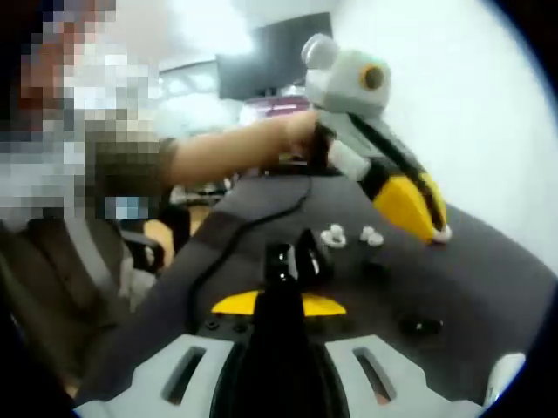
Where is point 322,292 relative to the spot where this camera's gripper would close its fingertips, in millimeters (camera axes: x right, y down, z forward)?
(22, 9, 4)

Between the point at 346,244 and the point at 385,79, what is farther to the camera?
the point at 346,244

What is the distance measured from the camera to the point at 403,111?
2.069ft

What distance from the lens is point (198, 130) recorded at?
91.62 inches

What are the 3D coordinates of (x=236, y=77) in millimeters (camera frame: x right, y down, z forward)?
(-215, -669, 744)

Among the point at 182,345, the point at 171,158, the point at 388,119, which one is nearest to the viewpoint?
the point at 182,345

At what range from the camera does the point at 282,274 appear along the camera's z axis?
0.104 meters

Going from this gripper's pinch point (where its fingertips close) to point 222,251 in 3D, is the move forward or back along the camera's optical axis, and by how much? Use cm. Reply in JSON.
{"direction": "forward", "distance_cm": 5.8}

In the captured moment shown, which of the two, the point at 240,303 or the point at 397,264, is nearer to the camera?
the point at 240,303

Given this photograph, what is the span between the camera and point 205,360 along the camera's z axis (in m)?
0.045

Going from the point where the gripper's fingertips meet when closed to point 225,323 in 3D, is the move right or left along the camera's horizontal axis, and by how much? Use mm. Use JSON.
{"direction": "left", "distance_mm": 36}

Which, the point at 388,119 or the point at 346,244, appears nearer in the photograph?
the point at 346,244

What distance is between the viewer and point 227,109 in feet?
7.501

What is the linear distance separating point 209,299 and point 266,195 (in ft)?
1.009

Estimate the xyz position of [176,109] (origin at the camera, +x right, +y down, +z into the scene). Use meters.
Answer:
(-1.561, -1.536, 2.194)

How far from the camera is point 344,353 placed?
0.049 m

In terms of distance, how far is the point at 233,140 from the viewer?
0.228 metres

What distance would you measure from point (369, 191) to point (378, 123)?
9.2 cm

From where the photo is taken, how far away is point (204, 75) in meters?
2.063

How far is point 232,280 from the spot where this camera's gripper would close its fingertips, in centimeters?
5.2

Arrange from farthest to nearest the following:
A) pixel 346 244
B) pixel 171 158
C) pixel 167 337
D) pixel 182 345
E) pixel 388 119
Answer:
pixel 388 119 > pixel 171 158 > pixel 346 244 > pixel 167 337 > pixel 182 345

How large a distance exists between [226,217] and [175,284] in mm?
158

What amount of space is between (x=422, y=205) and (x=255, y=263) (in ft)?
0.480

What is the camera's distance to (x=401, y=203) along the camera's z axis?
0.098 meters

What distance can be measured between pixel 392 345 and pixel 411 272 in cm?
9.7

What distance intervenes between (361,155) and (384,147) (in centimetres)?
5.2

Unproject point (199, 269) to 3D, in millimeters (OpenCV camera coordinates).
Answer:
(-73, 55, 152)
